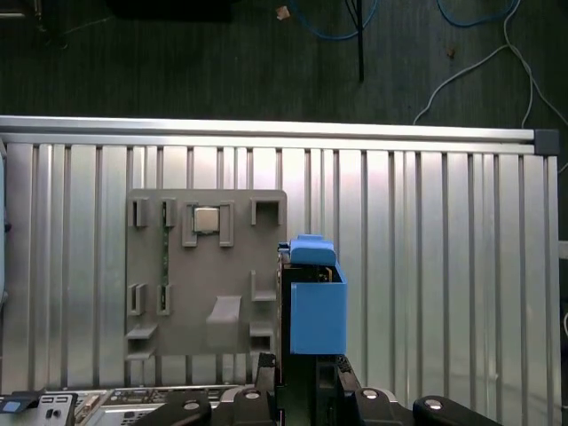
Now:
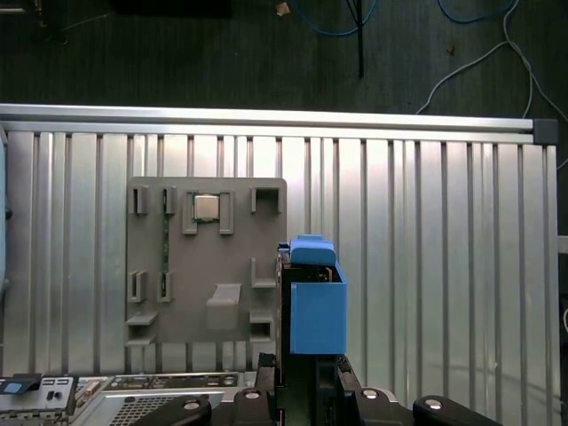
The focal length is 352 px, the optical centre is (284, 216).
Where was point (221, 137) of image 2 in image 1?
[221, 148]
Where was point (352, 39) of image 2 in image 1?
[352, 43]
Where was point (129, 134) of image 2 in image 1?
[128, 146]
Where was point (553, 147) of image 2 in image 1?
[554, 158]
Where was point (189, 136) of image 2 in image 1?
[189, 147]
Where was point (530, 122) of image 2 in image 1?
[531, 132]
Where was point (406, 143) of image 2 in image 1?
[407, 154]
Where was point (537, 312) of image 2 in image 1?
[538, 323]
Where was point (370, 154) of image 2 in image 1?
[370, 165]
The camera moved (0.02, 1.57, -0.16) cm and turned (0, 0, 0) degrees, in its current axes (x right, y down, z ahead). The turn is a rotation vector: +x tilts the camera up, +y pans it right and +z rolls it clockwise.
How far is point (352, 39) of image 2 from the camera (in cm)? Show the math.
Same point in image 1: (352, 43)
Lens distortion: small
With the camera's turn undone = (352, 43) rotated by (0, 0, 0) degrees = (352, 43)
Shift in y = 43 - 39 = 4 px, too small to triangulate
Depth ≈ 134.7 cm
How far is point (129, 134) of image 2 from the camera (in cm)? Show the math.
Same point in image 1: (128, 146)
Lens distortion: small
With the camera's turn undone = (128, 146) rotated by (0, 0, 0) degrees = (128, 146)
Shift in y = 146 - 134 = 12 px
Pixels from centre = 146 - 216 = -70 px
Depth = (focal length * move down - pixels from centre * move ahead) / shift = (352 * 1.57 - (-70) * (-0.16)) / 12 = (552.64 - 11.2) / 12 = 541.44 / 12 = 45.1 cm
